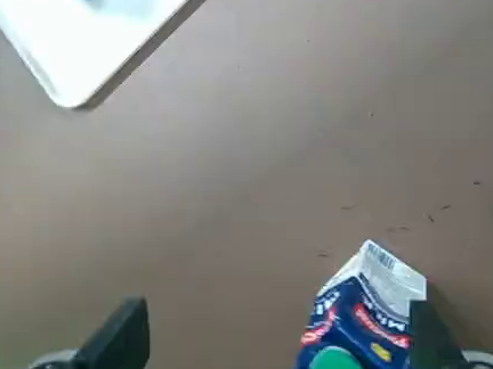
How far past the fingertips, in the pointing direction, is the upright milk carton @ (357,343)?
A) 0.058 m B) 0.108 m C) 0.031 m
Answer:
B) 0.108 m
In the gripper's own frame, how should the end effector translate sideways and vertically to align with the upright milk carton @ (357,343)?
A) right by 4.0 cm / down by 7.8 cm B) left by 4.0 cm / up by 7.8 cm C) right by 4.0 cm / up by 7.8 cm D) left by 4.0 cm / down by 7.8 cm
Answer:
A) right by 4.0 cm / down by 7.8 cm
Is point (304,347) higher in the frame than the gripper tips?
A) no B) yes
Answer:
A) no
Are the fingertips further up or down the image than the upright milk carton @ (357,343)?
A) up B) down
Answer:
A) up
